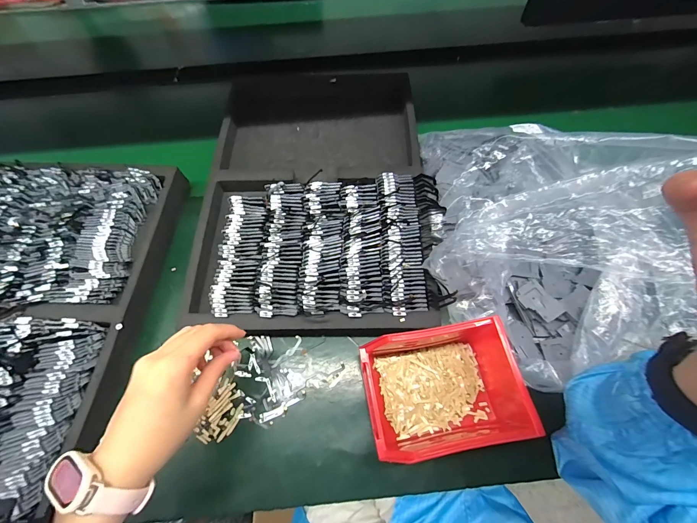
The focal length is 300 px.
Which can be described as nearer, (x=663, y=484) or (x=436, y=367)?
(x=663, y=484)

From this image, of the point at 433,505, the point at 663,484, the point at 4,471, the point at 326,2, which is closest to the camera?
the point at 663,484

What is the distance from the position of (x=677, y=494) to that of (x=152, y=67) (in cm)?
126.3

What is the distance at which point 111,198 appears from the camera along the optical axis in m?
0.407

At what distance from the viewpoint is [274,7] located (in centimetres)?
85.0

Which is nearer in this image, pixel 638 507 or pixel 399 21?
pixel 638 507

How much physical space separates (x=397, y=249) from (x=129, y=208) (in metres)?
0.356

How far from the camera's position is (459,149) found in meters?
0.406

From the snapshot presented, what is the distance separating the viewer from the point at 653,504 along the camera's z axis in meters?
0.210

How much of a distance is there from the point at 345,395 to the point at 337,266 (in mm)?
145

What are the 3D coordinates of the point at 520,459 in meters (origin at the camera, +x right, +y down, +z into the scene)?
(0.176, 0.203, 0.311)

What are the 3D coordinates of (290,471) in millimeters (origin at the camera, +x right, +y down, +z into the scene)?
(-58, 209, 303)

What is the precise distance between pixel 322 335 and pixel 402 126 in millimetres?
337

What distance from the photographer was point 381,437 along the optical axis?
286 mm

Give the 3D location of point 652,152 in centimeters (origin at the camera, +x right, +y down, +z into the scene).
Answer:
(30.3, -10.9, 30.3)

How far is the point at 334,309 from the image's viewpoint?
13.44 inches

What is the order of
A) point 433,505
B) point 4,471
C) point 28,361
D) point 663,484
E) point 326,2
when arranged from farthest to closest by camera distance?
point 326,2 > point 433,505 > point 28,361 > point 4,471 > point 663,484

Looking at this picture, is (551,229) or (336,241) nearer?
(551,229)

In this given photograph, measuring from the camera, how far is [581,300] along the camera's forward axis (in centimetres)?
35.3

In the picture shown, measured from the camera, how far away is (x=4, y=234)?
385 mm

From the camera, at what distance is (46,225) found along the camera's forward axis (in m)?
0.388

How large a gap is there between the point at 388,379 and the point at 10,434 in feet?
1.244

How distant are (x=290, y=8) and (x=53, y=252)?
86.9 cm
